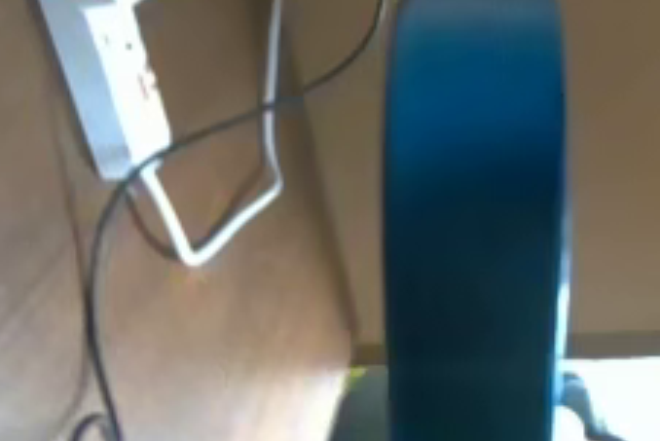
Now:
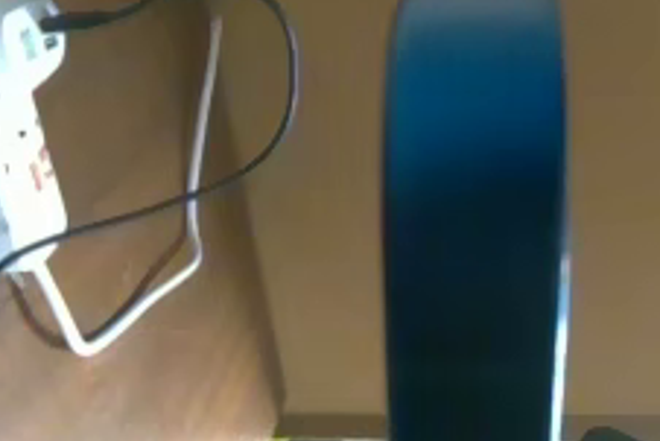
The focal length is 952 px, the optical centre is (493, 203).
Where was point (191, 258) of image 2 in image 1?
[272, 182]
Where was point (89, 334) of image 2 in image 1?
[195, 245]
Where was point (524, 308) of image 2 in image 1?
on the gripper
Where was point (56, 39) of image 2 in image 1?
out of view
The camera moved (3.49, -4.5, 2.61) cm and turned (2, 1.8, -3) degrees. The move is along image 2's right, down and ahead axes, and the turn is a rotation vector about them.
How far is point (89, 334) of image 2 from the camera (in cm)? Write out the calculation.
Match in image 1: (195, 245)
Lens distortion: small
Corrected for the turn = (195, 245) rotated by (-2, -1.8, 3) degrees = (159, 262)
Disparity in y = 262 - 334 = -72 px
Pixels from centre = 262 - 203 = 59 px
Depth = (focal length * move down - pixels from centre * move ahead) / disparity = (952 * (-4.5) - 59 * 2.61) / (-72) = (-4284 - 153.99) / (-72) = -4437.99 / (-72) = 61.6 cm
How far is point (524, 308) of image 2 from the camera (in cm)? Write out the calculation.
Match in image 1: it moves with the camera, so can't triangulate
Depth: about 5.7 cm
